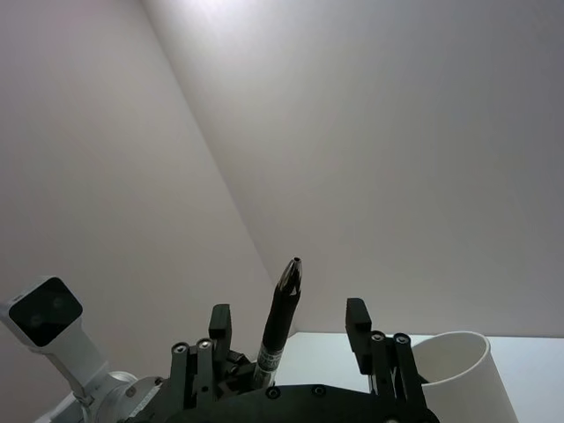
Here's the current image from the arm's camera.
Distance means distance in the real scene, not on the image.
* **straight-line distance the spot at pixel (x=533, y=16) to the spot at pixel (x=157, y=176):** 73.9 centimetres
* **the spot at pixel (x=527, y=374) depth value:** 41.7 centimetres
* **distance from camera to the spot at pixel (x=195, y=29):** 83.8 centimetres
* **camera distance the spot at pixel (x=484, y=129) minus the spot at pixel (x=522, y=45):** 6.1 centimetres
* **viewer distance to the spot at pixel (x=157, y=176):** 82.9 centimetres
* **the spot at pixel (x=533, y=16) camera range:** 35.5 centimetres
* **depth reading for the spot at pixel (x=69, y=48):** 74.0 centimetres
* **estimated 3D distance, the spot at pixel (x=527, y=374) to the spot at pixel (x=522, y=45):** 38.3 centimetres
